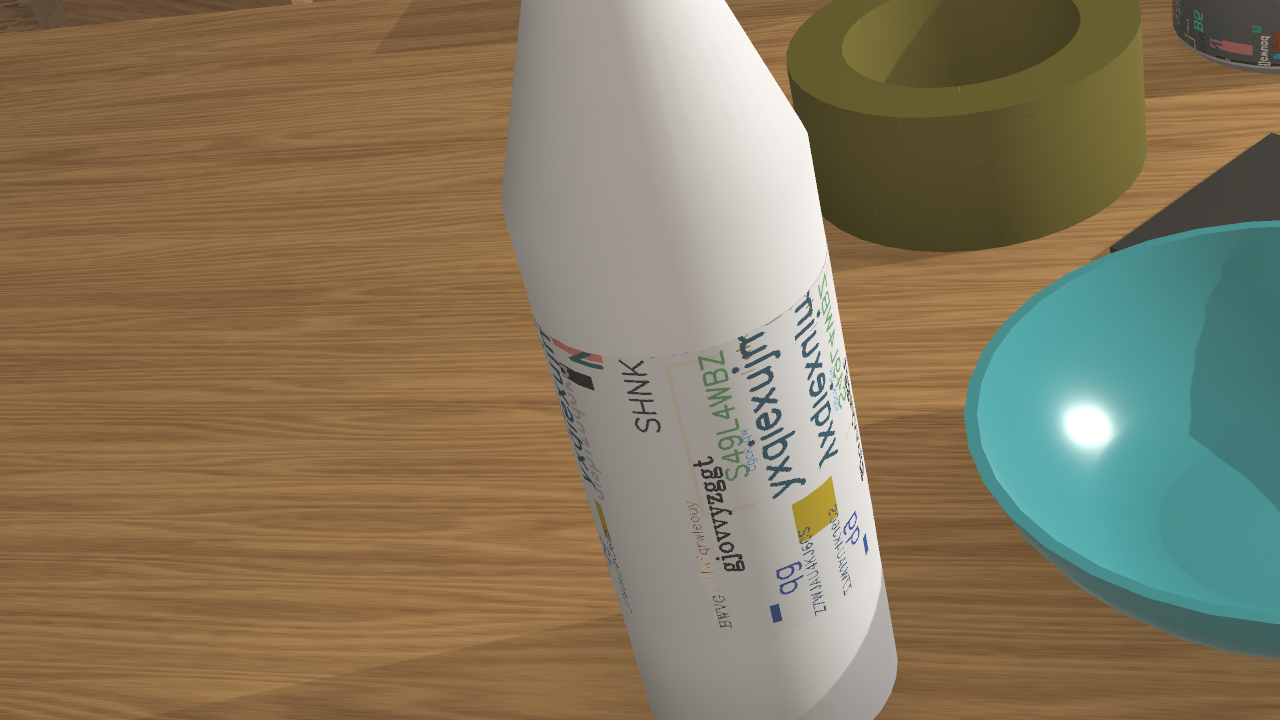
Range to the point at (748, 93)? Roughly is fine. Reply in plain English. I'd estimate 30 cm.
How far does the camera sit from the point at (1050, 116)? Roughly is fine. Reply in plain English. I'd estimate 50 cm.
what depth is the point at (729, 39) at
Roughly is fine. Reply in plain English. Close to 30 cm.
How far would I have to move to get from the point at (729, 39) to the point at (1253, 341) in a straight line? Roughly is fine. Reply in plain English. Best guess: 20 cm.
